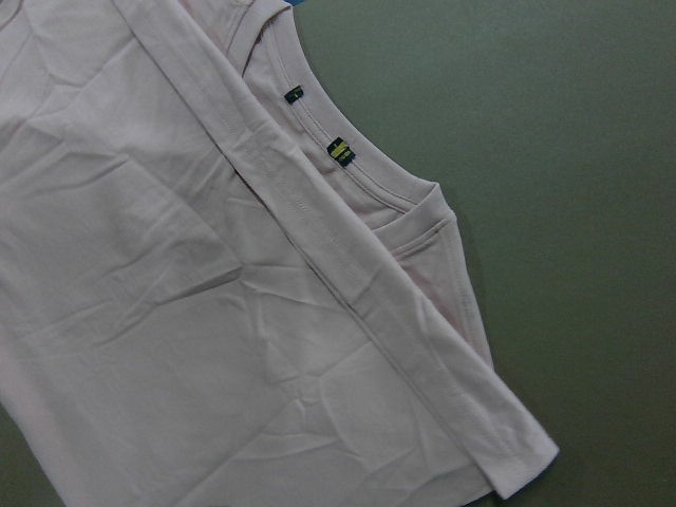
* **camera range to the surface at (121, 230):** 35.0 centimetres.
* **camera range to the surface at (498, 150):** 28.8 centimetres.
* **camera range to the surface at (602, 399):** 27.3 centimetres.
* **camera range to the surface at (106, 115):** 35.5 centimetres.
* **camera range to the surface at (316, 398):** 31.4 centimetres.
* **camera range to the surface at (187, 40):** 33.7 centimetres.
